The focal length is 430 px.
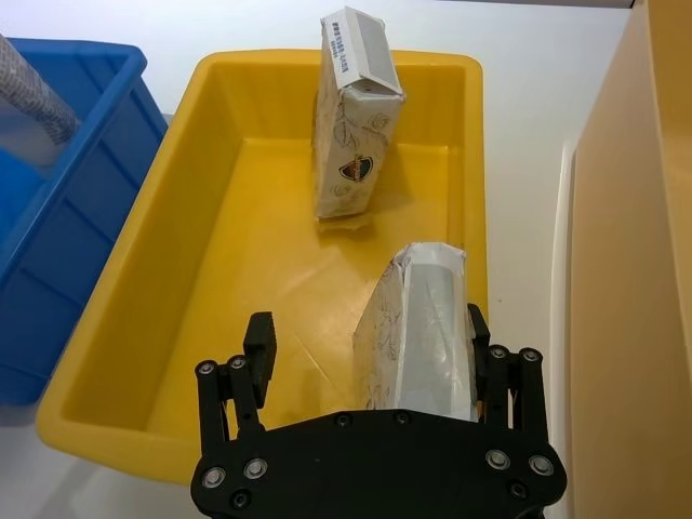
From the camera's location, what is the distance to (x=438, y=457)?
108 millimetres

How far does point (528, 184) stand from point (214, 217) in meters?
0.218

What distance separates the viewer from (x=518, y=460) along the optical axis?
0.108m

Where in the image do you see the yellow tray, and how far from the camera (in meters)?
(130,315), 0.209 meters

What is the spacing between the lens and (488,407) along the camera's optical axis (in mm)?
140

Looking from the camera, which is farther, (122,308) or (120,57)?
(120,57)

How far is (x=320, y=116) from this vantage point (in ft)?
0.844

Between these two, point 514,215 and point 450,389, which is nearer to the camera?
point 450,389

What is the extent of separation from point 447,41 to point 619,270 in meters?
0.280

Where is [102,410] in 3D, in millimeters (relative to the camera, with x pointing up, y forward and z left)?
(-69, 193, 112)

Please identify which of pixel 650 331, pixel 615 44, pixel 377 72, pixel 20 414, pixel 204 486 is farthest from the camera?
pixel 615 44

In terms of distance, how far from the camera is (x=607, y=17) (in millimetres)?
373

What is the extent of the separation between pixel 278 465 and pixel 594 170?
0.231m

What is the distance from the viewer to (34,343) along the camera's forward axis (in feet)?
0.772

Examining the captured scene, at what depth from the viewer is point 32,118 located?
26.0 centimetres

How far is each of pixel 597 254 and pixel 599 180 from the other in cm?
4.4

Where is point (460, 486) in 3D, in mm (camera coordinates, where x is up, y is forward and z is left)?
(-54, 101, -27)

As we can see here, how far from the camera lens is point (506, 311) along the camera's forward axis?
254mm
